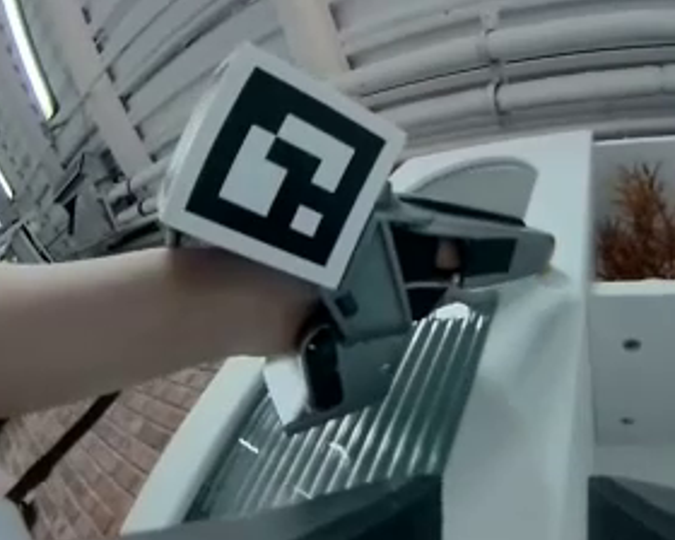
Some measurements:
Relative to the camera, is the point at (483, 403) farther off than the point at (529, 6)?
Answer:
no
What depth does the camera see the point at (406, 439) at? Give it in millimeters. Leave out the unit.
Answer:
195
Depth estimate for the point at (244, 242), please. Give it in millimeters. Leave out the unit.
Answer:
128
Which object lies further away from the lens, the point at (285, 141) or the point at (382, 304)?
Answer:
point at (382, 304)
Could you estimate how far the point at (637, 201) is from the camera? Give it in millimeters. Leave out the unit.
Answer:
295
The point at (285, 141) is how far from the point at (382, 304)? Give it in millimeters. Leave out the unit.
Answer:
69
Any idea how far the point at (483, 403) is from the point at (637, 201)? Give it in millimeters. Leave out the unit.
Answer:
307
